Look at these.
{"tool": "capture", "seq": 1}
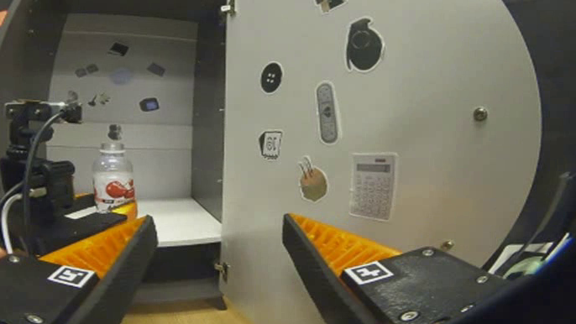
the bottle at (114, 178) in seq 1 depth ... 34 cm
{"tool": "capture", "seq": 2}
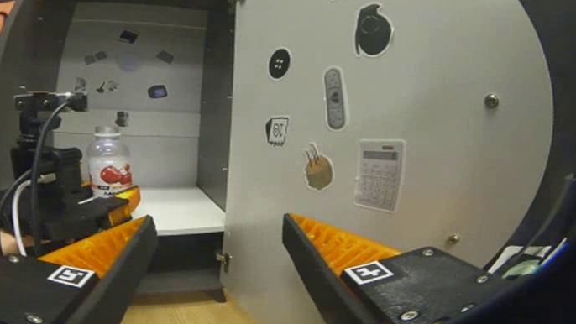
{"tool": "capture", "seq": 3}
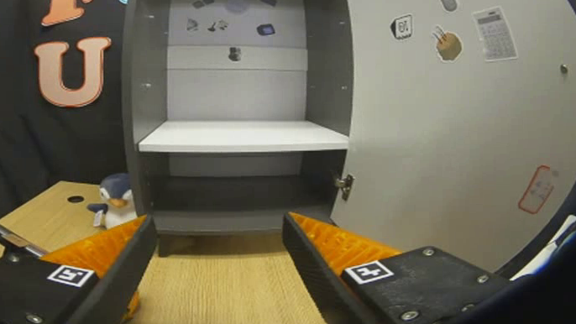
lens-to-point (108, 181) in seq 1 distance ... 33 cm
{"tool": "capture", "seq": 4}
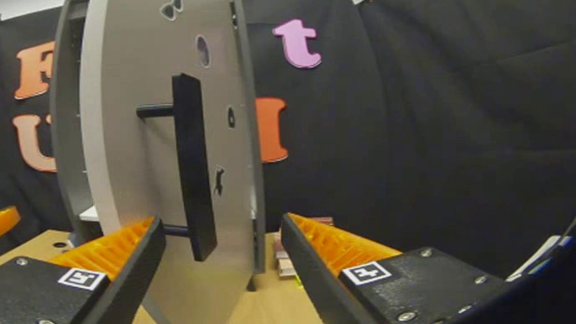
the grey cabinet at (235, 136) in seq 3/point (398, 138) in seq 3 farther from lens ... The grey cabinet at (235, 136) in seq 3
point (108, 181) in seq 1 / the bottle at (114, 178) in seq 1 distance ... 1 cm
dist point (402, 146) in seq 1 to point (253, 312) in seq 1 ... 35 cm
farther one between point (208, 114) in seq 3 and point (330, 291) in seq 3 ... Point (208, 114) in seq 3
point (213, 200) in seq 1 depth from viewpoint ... 52 cm
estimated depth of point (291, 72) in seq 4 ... 104 cm
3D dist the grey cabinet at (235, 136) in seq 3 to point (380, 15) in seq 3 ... 36 cm
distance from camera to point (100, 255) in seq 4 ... 8 cm
